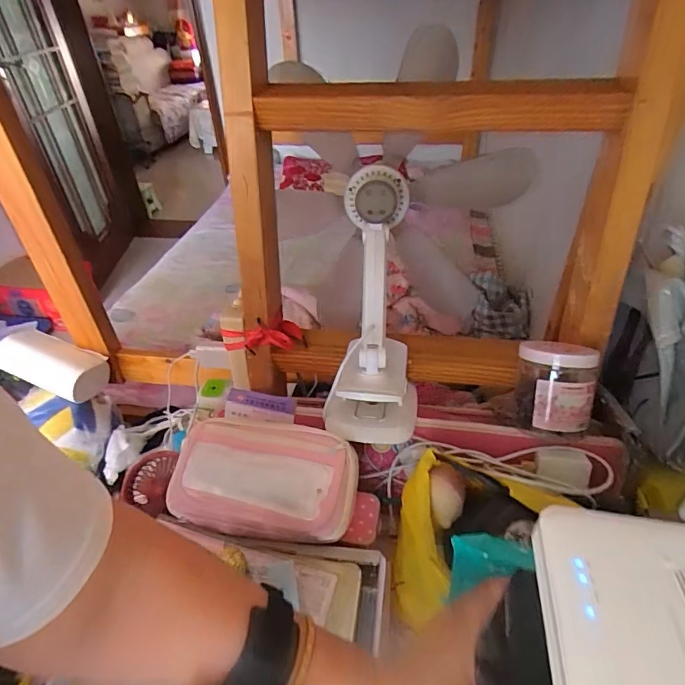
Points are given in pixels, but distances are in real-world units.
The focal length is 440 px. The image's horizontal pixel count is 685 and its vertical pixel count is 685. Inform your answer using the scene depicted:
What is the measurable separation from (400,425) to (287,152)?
2320 millimetres

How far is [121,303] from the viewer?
4.732 ft

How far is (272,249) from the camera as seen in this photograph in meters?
0.565

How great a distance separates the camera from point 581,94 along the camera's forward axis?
17.23 inches

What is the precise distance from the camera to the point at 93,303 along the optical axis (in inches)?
33.56

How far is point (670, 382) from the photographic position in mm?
450

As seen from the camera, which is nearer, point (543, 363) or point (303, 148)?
point (543, 363)

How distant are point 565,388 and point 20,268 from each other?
2124 millimetres

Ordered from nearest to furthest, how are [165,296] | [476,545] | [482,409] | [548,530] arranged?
[548,530] → [476,545] → [482,409] → [165,296]

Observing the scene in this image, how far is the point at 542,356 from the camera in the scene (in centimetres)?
47.9

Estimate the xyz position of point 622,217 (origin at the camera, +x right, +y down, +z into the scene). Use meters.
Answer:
(0.312, -0.139, 0.487)

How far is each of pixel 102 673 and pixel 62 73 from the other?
2650 mm

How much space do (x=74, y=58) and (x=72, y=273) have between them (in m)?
1.919

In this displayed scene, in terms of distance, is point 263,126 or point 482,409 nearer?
point 263,126

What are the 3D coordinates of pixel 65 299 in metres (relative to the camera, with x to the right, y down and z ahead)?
(-0.528, -0.081, 0.834)

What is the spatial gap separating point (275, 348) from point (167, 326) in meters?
0.882

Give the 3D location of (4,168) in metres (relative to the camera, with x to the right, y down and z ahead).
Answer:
(-0.524, -0.269, 0.678)

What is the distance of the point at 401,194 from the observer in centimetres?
60.1

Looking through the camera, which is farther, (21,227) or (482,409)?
(21,227)

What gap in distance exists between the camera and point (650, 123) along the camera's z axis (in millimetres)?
439

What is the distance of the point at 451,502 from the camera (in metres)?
0.448

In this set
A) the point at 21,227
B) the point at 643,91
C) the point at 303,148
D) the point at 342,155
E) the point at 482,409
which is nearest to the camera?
the point at 643,91

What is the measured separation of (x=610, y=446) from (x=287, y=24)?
2.462 meters
